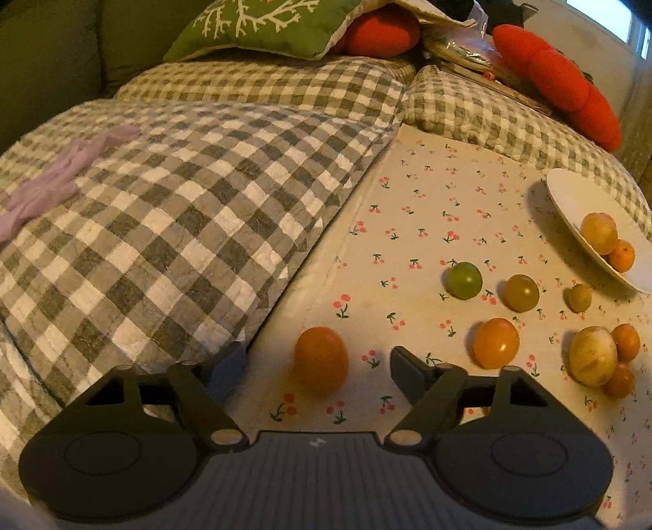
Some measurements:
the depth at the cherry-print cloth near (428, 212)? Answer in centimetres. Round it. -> 27
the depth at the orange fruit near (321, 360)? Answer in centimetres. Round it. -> 16
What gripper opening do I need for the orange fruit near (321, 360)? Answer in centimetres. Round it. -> 3
